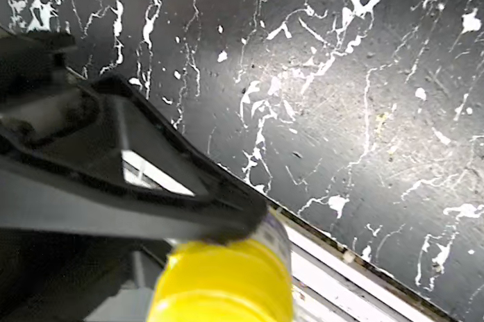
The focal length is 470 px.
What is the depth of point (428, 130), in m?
0.314
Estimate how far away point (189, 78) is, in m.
0.391
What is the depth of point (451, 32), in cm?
29.0
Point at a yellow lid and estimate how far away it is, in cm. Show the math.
Position in the image: (220, 313)
Opposite edges: (148, 316), (291, 316)
Apparent size = 291 - 148 = 143 px
True size ≈ 3.2 cm
Distance = focal length × true size / apparent size = 470 × 3.2 / 143 = 10.5 cm
